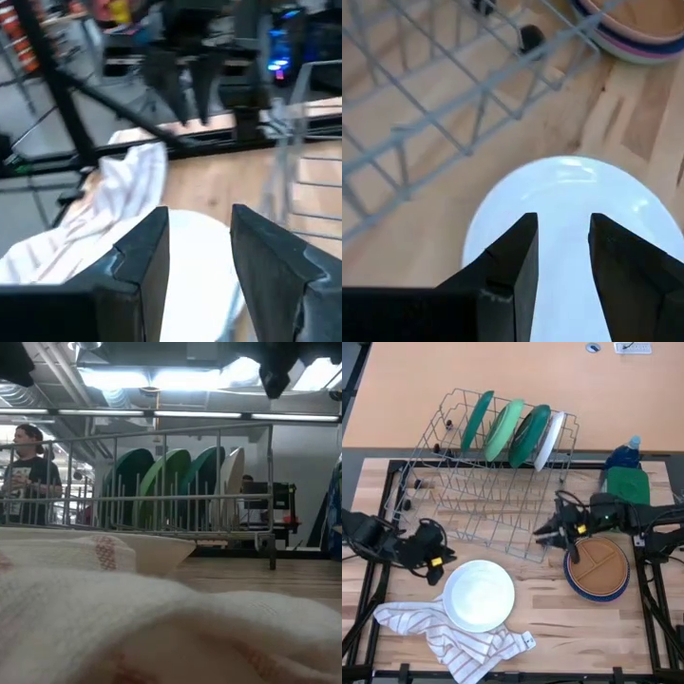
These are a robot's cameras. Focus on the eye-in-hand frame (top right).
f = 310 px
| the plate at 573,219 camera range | 326 mm |
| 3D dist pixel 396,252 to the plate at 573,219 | 176 mm |
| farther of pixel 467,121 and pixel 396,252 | pixel 467,121 |
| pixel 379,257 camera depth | 266 mm |
